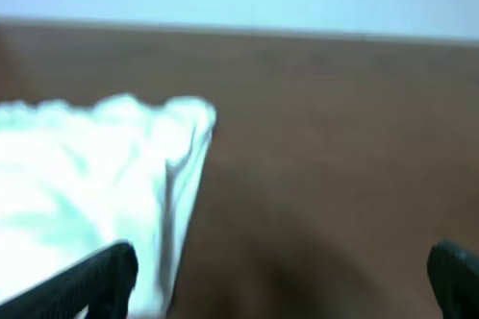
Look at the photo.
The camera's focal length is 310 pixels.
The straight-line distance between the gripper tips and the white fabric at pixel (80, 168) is 0.258 m.
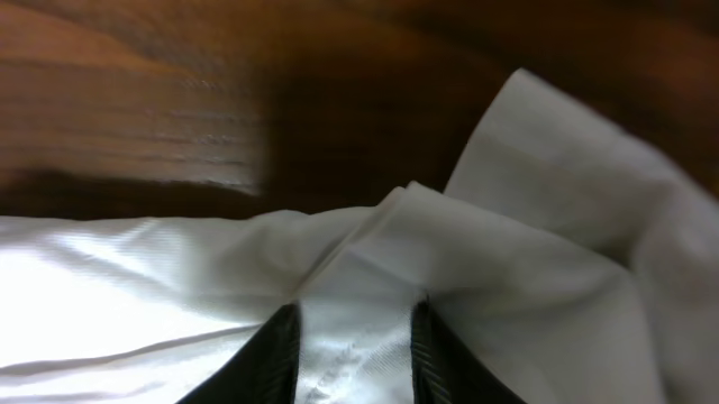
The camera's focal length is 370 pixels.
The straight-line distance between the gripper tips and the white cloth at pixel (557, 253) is 0.053 m.
